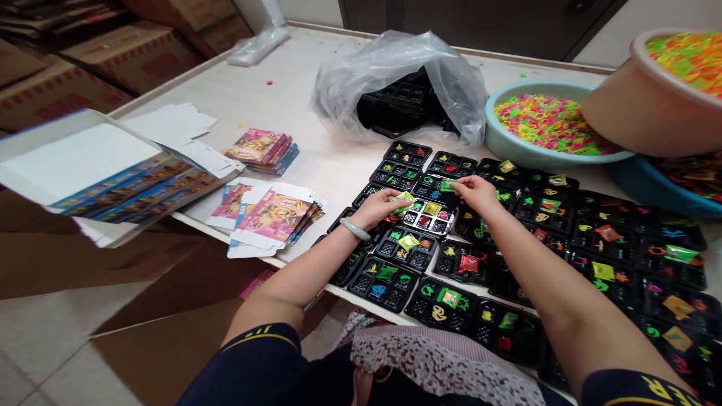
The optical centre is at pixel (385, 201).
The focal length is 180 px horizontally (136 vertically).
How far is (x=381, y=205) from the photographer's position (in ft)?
1.054

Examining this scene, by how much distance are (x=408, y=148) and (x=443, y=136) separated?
0.324 feet

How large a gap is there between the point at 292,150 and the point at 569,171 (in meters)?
0.722

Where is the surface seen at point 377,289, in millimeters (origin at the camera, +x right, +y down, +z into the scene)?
(-15, 225, 347)

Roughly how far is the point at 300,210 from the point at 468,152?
477 millimetres

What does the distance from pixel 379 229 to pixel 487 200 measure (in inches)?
9.05

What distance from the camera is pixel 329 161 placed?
19.72 inches

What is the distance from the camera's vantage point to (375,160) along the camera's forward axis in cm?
48.7

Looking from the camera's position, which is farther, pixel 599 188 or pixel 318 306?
pixel 318 306

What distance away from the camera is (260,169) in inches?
19.01

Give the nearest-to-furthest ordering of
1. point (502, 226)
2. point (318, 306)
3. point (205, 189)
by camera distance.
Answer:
point (502, 226), point (205, 189), point (318, 306)

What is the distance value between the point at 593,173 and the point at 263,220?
78.3 cm

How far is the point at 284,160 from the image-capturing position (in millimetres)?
481

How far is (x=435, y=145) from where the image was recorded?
0.514 metres

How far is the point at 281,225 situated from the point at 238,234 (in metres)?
0.094

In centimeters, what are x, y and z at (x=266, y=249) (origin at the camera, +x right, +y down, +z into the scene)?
(-24.3, 13.1, 36.7)

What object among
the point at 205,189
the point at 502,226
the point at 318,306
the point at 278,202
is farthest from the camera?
the point at 318,306

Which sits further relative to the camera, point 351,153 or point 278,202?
point 351,153

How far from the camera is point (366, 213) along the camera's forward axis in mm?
315

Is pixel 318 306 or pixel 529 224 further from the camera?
pixel 318 306

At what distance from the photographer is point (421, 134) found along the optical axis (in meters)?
0.512

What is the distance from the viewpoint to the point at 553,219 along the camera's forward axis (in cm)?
40.4

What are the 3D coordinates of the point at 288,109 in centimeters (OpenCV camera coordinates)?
(-33.7, -42.1, 62.1)
